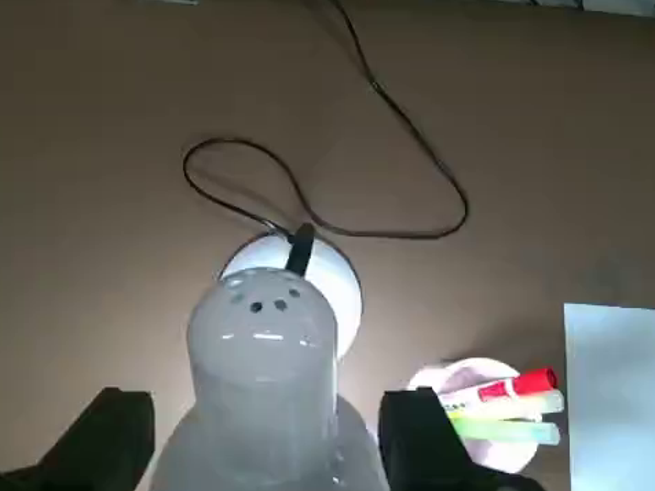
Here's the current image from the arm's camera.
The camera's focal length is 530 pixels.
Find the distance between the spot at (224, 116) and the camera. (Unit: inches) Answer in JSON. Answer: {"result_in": 21.5}
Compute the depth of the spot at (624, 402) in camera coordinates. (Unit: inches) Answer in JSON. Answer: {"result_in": 20.4}
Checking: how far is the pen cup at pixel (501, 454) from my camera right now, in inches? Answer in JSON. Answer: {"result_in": 17.0}
